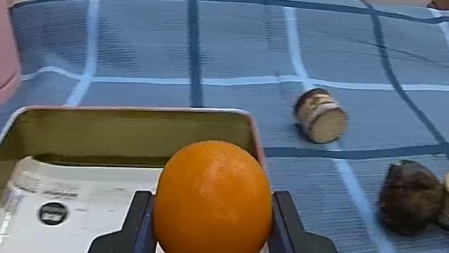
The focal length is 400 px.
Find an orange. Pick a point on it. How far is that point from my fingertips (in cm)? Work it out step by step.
Where the fingertips would meet: at (207, 204), depth ~ 13.1 cm
Orange: at (213, 199), depth ~ 10.2 cm
Ahead = object depth - fingertip depth = 10.2 - 13.1 = -2.9 cm
Right of the fingertips ~ 0.1 cm
Down from the fingertips ~ -0.9 cm
Straight-line distance = sqrt(ahead**2 + right**2 + down**2) = sqrt((-2.9)**2 + 0.1**2 + (-0.9)**2) = 3.0 cm
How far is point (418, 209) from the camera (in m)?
0.204
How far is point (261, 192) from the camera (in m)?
0.109
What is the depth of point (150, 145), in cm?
24.9
